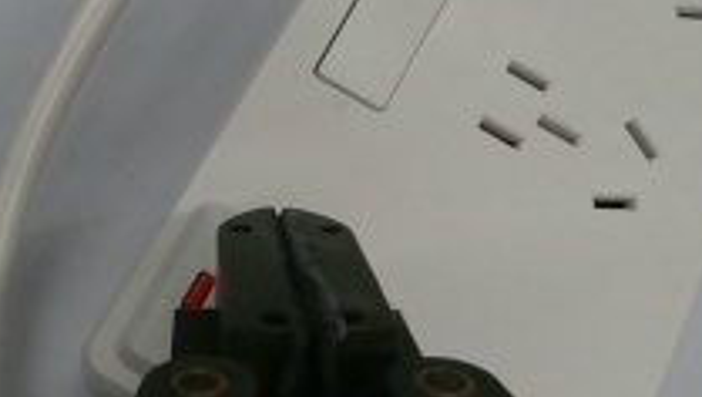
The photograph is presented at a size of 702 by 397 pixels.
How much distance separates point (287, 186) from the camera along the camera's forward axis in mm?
120

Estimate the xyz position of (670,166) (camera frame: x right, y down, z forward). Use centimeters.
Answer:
(5.6, -0.5, 14.1)

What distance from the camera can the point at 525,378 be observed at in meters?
0.122

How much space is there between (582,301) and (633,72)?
1.76 inches

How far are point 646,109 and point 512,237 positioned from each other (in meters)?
0.037

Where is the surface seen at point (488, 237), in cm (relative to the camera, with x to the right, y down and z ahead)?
(2.2, 0.7, 12.8)

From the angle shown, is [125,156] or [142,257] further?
[125,156]

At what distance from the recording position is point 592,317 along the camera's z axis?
0.421 ft

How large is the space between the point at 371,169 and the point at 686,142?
0.060 meters

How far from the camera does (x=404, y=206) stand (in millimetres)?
125

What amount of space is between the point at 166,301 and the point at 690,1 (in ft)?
0.374

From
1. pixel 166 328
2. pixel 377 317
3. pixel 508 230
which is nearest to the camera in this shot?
pixel 377 317

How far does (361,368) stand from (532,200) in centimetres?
6.5

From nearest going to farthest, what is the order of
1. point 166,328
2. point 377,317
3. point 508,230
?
1. point 377,317
2. point 166,328
3. point 508,230

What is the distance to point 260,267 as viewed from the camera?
88 millimetres

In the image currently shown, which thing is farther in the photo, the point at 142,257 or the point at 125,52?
the point at 125,52

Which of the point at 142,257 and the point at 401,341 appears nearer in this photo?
the point at 401,341

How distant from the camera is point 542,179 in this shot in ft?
0.438

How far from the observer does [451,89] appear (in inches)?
5.27

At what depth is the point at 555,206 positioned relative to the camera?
0.435ft

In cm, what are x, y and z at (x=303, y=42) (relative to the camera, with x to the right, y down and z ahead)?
(-0.9, -2.7, 12.9)

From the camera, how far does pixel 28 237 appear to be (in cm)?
12.9
